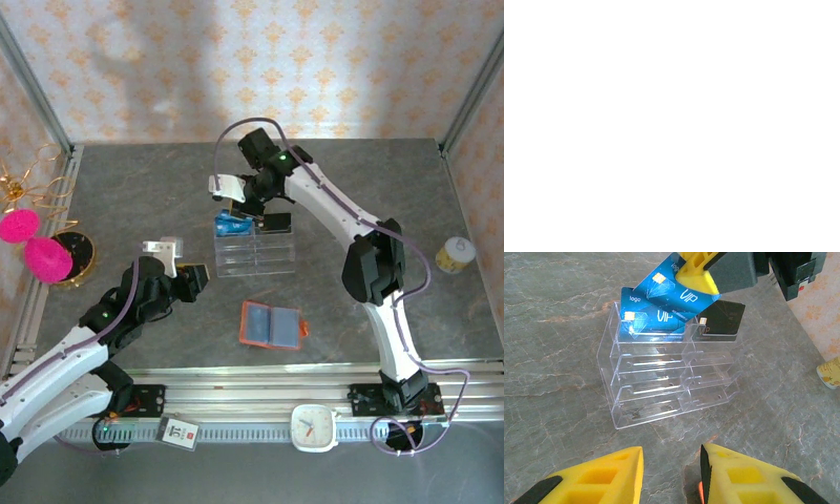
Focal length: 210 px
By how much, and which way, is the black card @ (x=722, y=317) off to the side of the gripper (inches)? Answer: Right: 2.6 in
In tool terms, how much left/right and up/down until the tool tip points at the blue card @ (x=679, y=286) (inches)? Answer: Right: 0.2 in, up: 2.6 in
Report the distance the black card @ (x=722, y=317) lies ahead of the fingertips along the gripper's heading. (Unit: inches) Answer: Roughly 8.7 in
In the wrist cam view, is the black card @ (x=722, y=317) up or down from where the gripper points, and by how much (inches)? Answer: Up: 1.0 in
